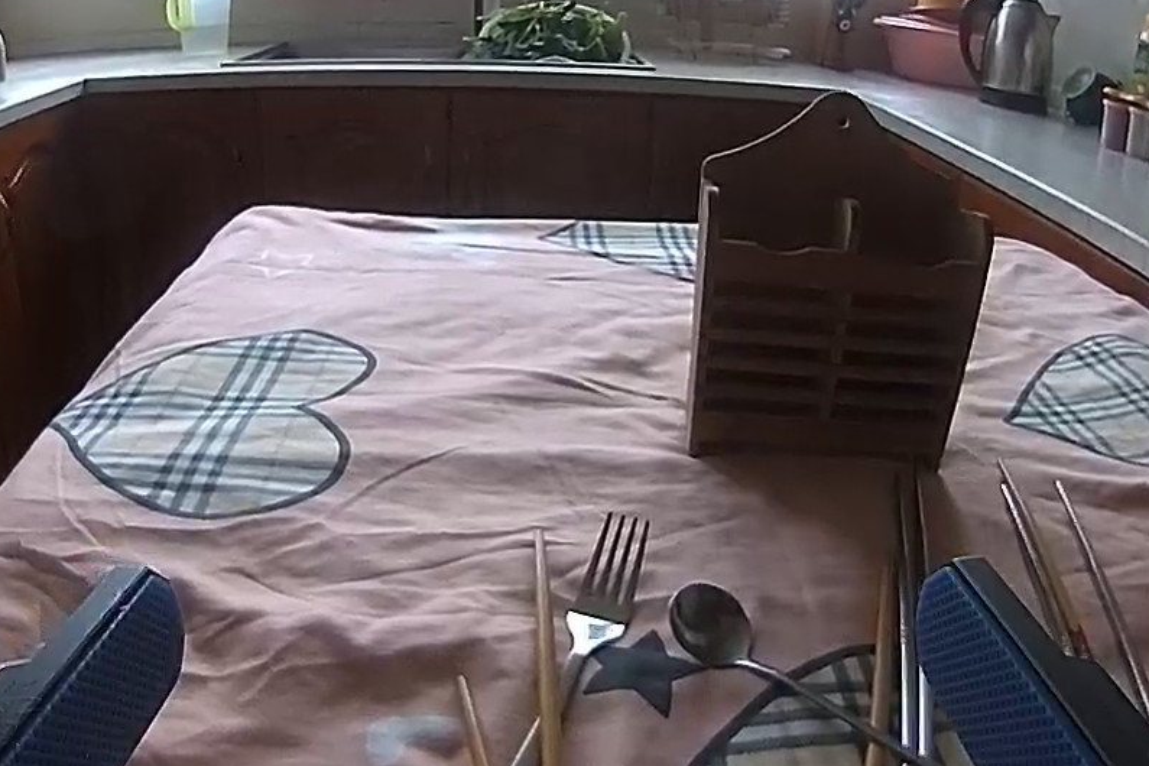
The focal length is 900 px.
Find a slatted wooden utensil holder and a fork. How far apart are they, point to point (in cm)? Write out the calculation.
Slatted wooden utensil holder: pixel (834, 324), depth: about 42.3 cm
Fork: pixel (603, 599), depth: about 34.4 cm
Offset across the image: about 16.1 cm
Depth offset = 42.3 - 34.4 = 7.9 cm
Straight-line distance = sqrt(offset across the image^2 + depth offset^2) = sqrt(16.1^2 + 7.9^2) = 17.9 cm
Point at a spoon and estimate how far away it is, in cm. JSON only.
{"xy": [719, 635], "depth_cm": 32.2}
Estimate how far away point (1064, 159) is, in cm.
106.3
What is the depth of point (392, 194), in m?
1.586
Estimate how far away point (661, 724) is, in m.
0.282
